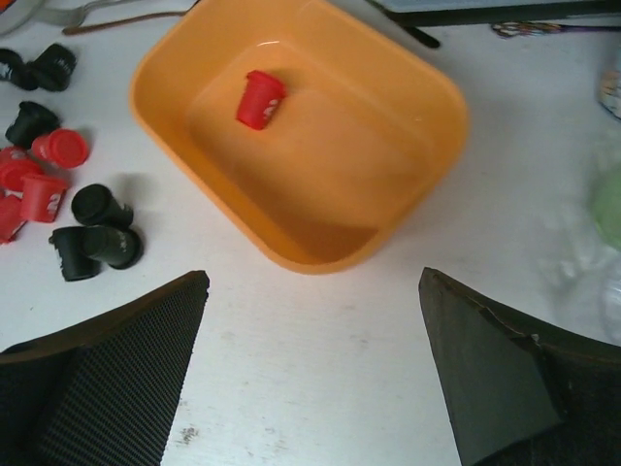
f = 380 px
> If the image were flipped vertically, which would be further left, the fork at (x=59, y=16) or the cup at (x=266, y=91)?
the fork
> Of the two ends of the x-interval covering the cup at (x=266, y=91) and the fork at (x=59, y=16), which, left or right, is set by the cup at (x=266, y=91)?
right
